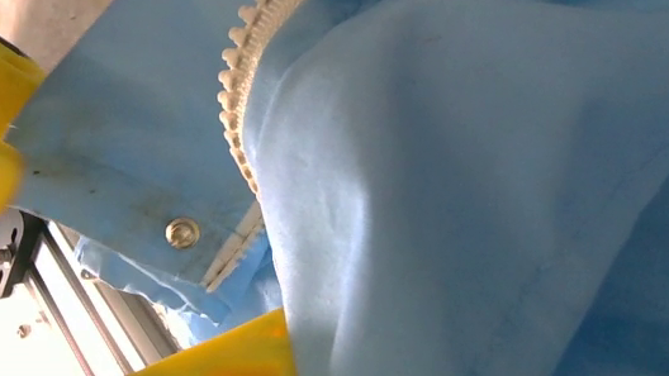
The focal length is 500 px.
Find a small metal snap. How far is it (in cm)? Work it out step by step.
Position in the image: (181, 233)
Endpoints: (165, 233), (199, 233)
Size in pixels = 199 - 165 = 34 px
Physical size ≈ 1.1 cm
Distance from the camera = focal length · physical size / size in pixels = 500 · 1.1 / 34 = 16.2 cm
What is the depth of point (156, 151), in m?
0.153
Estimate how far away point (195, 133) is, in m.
0.154
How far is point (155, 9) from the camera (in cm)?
15.6
